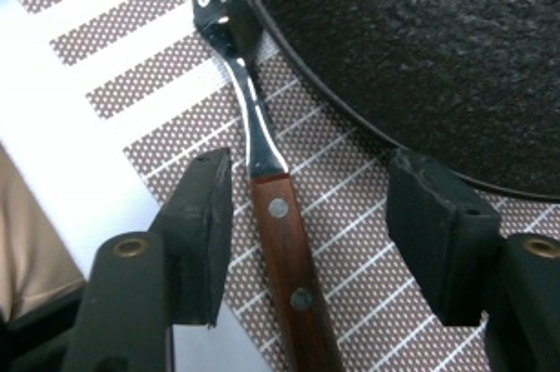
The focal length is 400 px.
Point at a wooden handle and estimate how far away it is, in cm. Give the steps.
Location: (312, 356)
Edge pixels: (270, 283), (314, 271)
Size in pixels = sqrt((314 - 270)^2 + (283 - 271)^2) = 46 px
Actual size: about 1.3 cm
Depth = focal length * actual size / size in pixels = 400 * 1.3 / 46 = 11.3 cm
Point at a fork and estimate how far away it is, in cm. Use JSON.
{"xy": [227, 24], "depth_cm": 13.7}
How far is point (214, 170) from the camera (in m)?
0.09
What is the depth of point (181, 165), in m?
0.13
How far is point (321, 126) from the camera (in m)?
0.14
